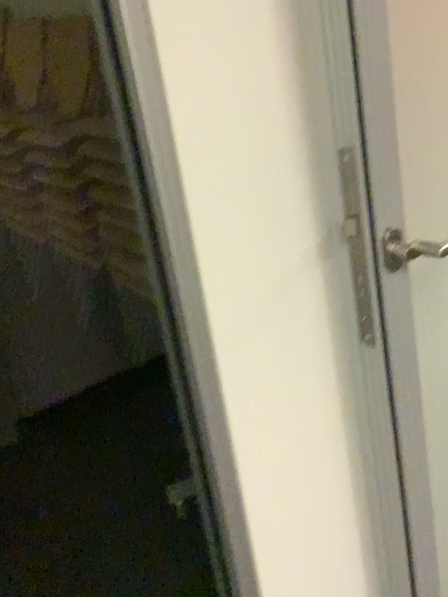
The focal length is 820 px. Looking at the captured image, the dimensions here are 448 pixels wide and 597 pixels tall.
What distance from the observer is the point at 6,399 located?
10.1ft

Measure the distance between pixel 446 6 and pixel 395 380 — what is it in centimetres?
65

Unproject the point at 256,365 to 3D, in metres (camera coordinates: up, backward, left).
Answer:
(-0.11, -1.38, -0.06)

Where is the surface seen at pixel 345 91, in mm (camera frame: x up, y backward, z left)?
(287, -1128, -169)

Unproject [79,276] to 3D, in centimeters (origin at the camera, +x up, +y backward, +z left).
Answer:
(8, -303, 53)

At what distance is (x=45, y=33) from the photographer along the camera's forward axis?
2643 millimetres

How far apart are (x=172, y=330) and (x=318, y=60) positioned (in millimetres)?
462

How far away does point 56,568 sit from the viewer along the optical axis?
89.7 inches

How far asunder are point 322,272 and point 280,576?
57 cm

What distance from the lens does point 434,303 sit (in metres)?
1.60

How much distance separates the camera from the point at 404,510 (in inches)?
58.8

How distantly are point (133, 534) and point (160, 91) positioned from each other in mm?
1567

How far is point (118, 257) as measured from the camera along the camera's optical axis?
317cm

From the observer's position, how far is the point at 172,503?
8.10 ft

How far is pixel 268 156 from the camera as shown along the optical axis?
4.22 ft

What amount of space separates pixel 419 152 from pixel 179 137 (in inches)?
19.9

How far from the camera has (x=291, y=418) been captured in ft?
4.78
